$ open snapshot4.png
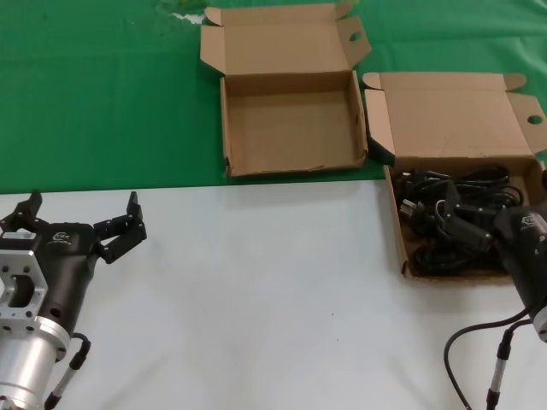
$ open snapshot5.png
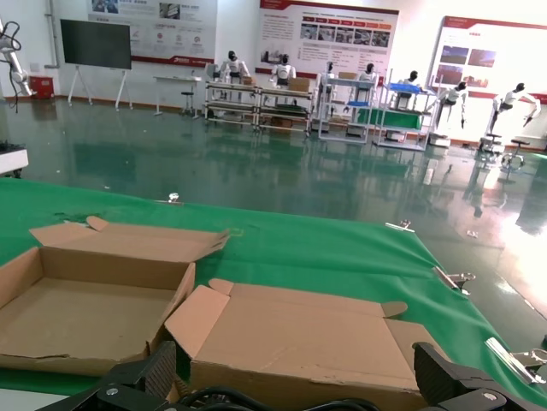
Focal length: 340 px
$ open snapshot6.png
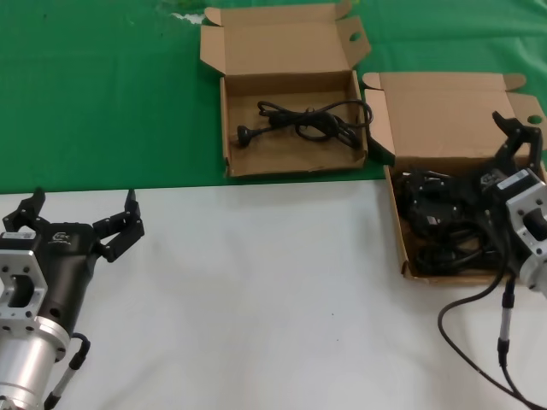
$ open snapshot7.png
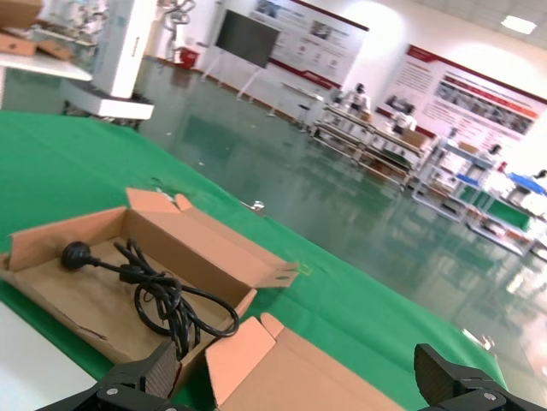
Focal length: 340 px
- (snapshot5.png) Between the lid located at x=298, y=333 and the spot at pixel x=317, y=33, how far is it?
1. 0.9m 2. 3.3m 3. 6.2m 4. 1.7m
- 3
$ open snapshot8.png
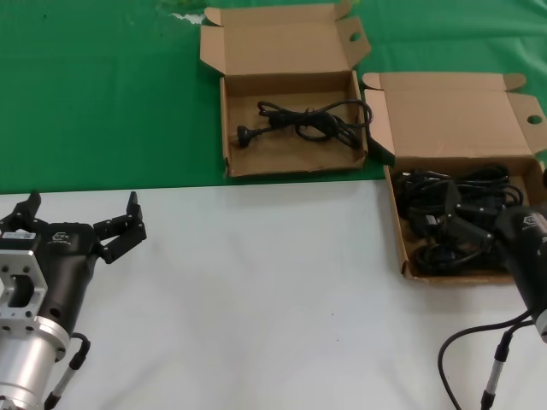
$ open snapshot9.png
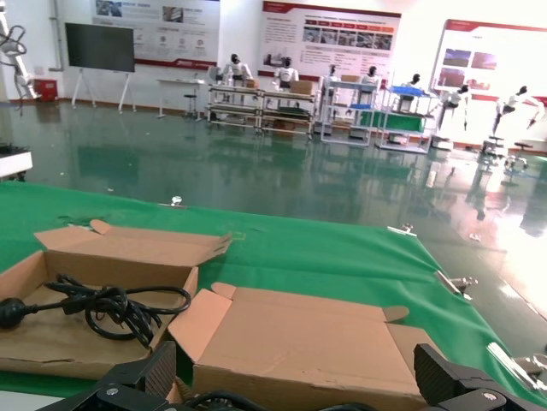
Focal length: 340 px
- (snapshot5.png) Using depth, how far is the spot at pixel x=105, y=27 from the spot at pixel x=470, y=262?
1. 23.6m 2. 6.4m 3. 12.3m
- 2
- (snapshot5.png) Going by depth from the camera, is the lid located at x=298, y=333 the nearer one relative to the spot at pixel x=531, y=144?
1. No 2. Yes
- 2
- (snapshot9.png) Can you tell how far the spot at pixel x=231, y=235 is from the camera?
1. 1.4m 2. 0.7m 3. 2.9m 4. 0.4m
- 2
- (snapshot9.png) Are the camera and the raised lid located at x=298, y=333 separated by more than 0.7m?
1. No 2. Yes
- 1
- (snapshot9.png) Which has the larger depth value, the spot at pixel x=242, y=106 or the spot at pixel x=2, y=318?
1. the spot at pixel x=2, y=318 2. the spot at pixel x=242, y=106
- 2
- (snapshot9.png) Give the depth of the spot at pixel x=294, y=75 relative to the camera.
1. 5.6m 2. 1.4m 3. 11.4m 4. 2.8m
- 1
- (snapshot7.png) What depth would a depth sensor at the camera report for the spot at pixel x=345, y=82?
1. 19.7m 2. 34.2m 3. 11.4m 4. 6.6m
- 4
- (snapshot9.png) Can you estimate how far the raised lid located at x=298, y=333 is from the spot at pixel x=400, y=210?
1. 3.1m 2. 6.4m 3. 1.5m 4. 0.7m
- 1
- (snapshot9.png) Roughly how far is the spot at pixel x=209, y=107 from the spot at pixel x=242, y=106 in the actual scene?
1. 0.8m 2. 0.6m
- 2
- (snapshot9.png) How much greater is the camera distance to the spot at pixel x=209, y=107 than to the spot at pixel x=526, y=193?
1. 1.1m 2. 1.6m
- 2
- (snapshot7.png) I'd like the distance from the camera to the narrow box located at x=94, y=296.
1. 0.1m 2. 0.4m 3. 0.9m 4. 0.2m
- 2
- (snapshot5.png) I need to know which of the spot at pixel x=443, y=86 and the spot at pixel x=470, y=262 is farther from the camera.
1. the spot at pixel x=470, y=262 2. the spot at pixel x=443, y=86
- 2
